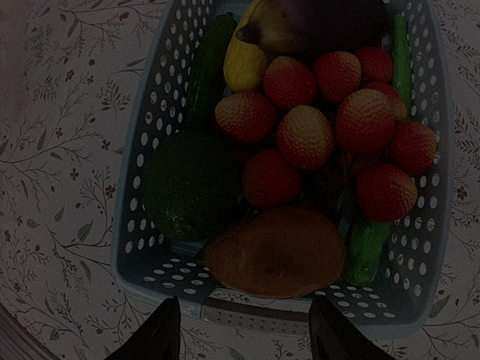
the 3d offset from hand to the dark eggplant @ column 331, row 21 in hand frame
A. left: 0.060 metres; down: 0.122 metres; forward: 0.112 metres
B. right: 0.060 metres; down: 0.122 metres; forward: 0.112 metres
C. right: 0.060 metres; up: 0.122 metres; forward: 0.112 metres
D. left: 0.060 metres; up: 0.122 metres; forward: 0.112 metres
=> C.
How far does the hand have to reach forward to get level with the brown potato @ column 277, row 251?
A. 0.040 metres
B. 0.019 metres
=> A.
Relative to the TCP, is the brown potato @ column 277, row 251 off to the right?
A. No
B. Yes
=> B.
